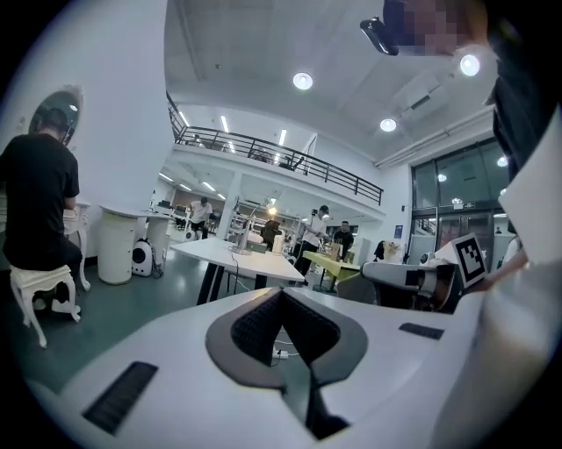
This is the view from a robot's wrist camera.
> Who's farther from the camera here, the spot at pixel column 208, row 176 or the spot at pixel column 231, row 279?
the spot at pixel column 208, row 176
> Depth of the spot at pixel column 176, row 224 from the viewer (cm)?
580 cm
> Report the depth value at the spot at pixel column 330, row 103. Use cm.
352 cm
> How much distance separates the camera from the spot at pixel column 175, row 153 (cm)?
324 cm
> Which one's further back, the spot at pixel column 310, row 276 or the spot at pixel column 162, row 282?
the spot at pixel column 310, row 276
